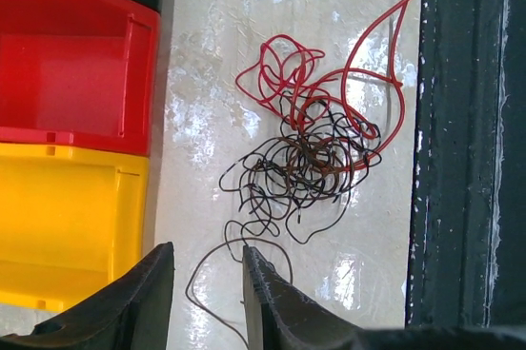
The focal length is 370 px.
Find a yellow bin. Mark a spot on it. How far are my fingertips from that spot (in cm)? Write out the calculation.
Where the fingertips would meet: pixel (206, 251), depth: about 14.8 cm
Yellow bin: pixel (31, 225), depth: about 35.0 cm
Ahead = object depth - fingertip depth = 35.0 - 14.8 = 20.2 cm
Right of the fingertips: about -17.7 cm
Down from the fingertips: about 0.9 cm
Total distance = sqrt(ahead^2 + right^2 + down^2) = sqrt(20.2^2 + (-17.7)^2 + 0.9^2) = 26.9 cm
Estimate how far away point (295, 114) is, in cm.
32.5
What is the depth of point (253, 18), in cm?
32.9
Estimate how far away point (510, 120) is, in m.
0.299
